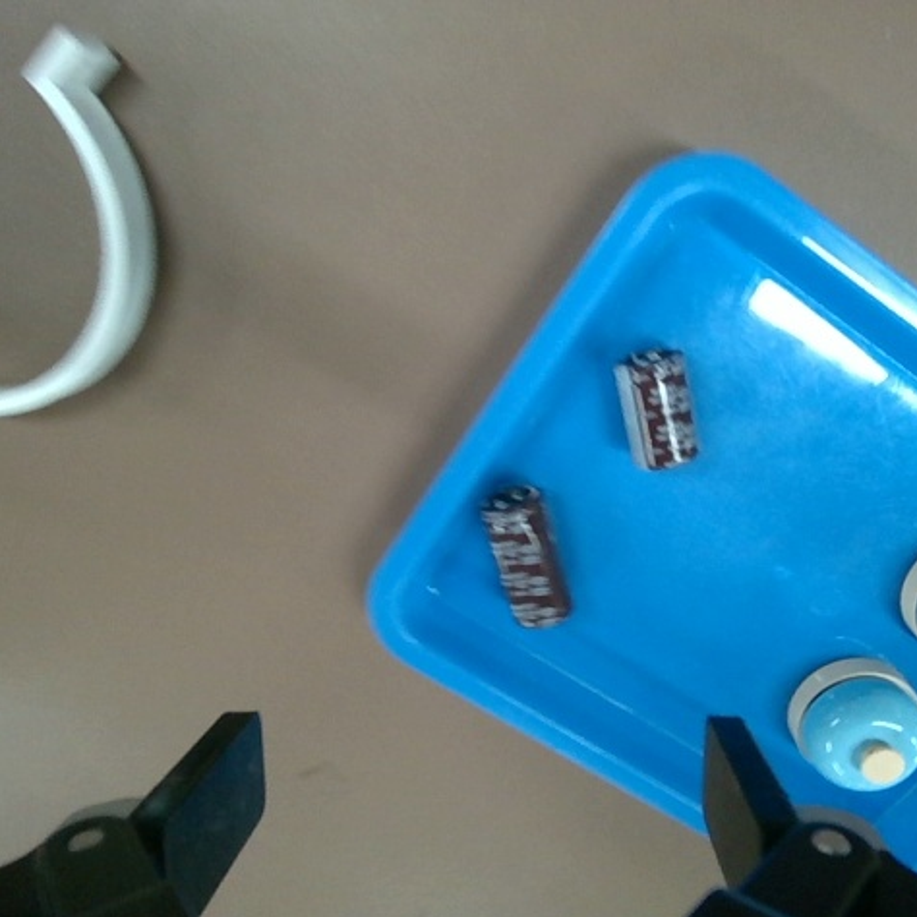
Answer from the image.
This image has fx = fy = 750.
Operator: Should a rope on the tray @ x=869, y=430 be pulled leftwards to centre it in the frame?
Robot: yes
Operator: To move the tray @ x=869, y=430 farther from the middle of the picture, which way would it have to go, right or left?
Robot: right
